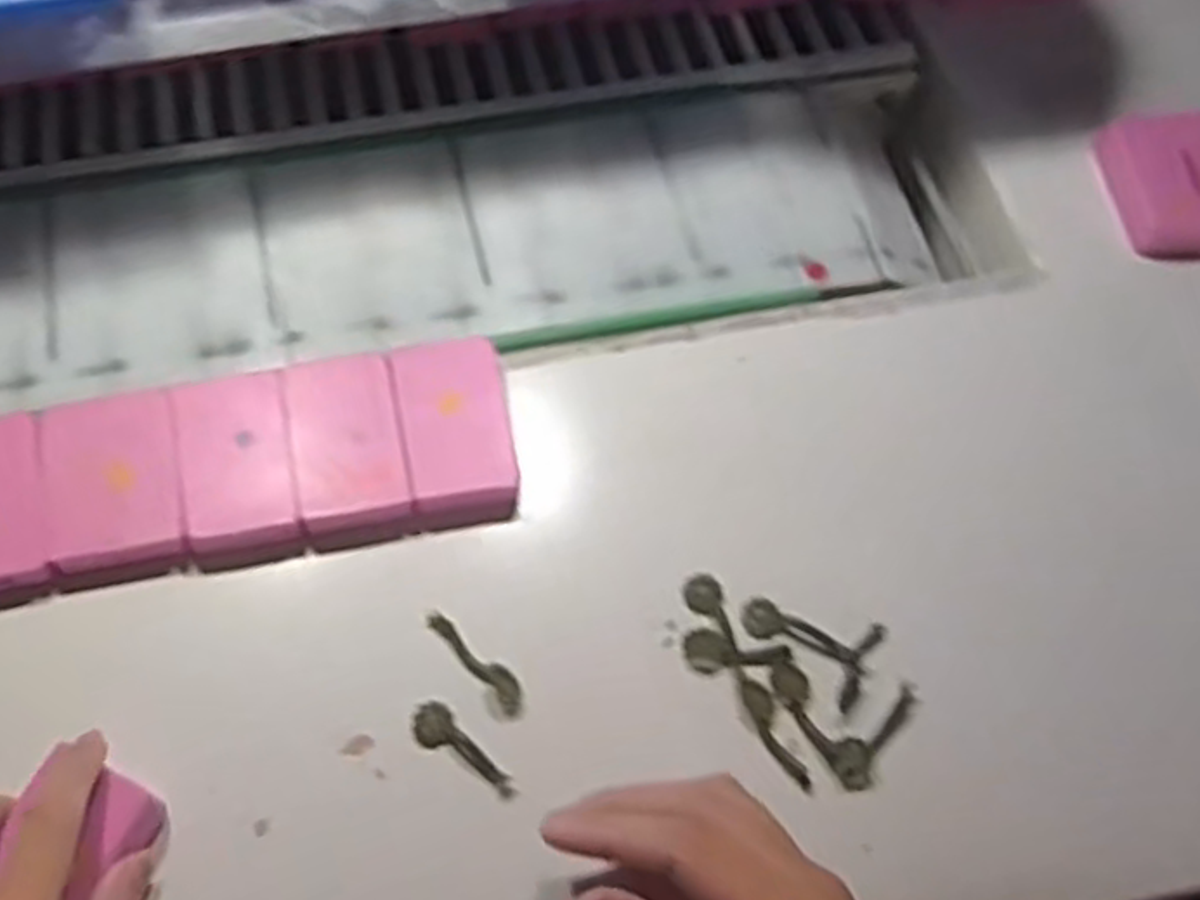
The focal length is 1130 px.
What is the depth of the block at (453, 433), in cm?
46.5
